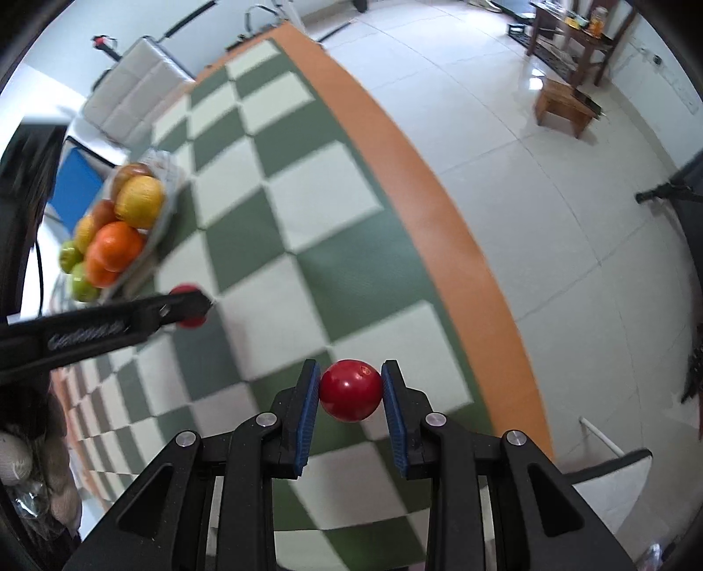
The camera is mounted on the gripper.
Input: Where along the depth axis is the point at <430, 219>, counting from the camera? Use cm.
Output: The depth is 17.7 cm.
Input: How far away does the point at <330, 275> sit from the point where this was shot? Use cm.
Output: I'd estimate 19.3 cm.
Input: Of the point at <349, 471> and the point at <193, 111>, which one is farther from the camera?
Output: The point at <193, 111>, I'd say.
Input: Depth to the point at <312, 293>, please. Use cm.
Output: Depth: 19.5 cm.
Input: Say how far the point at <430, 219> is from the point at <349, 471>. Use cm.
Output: I get 19.4 cm.
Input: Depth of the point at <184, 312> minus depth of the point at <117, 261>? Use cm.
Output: Approximately -6.1 cm.
